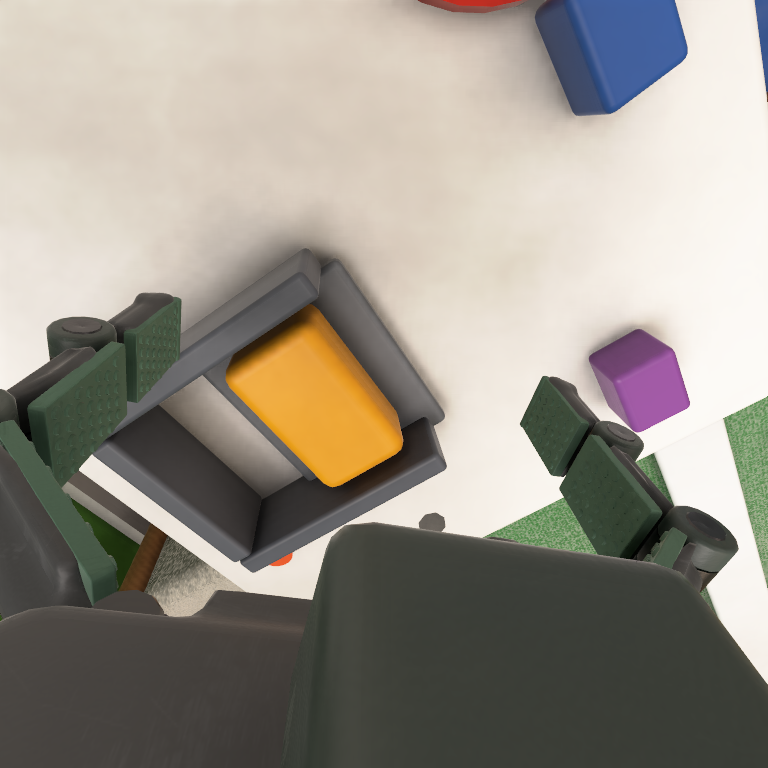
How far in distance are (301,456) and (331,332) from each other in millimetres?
69

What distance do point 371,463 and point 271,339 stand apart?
8.7 cm

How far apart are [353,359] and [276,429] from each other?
5.5cm

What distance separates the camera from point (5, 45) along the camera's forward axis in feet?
0.583

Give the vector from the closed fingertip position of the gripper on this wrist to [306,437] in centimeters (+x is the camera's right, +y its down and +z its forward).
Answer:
(-3.4, 3.5, 6.0)

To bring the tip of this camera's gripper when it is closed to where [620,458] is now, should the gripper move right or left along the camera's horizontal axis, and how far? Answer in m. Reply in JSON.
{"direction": "right", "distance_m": 0.078}

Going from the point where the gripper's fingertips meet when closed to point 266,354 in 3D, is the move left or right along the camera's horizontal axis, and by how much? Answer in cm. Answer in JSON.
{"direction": "left", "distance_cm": 4.8}

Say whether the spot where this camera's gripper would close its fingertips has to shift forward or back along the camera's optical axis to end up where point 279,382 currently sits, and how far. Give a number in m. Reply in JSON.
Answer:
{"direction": "forward", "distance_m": 0.042}

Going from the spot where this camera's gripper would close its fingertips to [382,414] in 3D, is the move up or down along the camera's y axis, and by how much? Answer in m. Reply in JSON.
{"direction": "down", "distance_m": 0.023}

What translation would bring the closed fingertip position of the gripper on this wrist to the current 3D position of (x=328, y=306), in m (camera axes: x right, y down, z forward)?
(-0.022, -0.034, 0.060)

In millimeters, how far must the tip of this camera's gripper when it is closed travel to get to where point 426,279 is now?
92

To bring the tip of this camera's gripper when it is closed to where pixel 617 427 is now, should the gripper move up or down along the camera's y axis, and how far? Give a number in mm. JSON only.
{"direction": "down", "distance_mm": 21}

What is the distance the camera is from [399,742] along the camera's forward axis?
21mm

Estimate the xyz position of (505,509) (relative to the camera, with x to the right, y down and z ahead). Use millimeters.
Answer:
(93, 96, 337)

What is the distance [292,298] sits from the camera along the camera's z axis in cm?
18.9

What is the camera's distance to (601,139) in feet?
0.710

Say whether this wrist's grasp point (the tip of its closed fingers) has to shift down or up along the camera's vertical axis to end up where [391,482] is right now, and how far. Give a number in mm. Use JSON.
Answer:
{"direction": "down", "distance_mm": 62}

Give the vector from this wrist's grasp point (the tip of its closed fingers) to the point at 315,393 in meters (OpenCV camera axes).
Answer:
(-0.027, 0.012, 0.047)

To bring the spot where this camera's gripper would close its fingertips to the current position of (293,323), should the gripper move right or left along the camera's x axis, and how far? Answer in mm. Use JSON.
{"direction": "left", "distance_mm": 36}

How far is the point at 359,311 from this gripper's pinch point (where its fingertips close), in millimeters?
71
